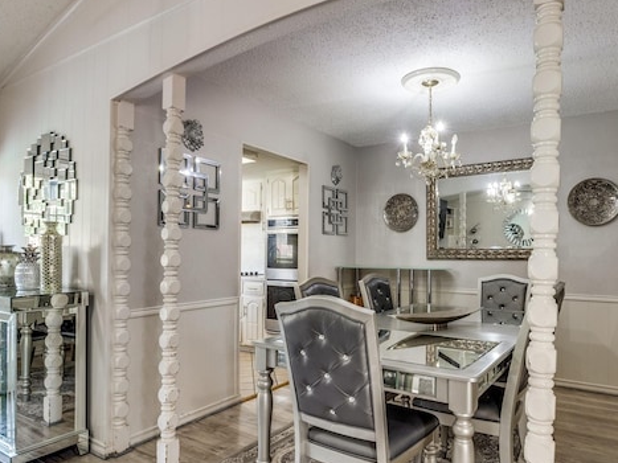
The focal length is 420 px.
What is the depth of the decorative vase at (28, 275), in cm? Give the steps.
Opposite edges: (26, 262), (26, 292)
Actual size: about 18.9 cm
Apparent size = 292 - 262 = 30 px
Distance = focal length * actual size / apparent size = 420 * 18.9 / 30 = 264.6 cm
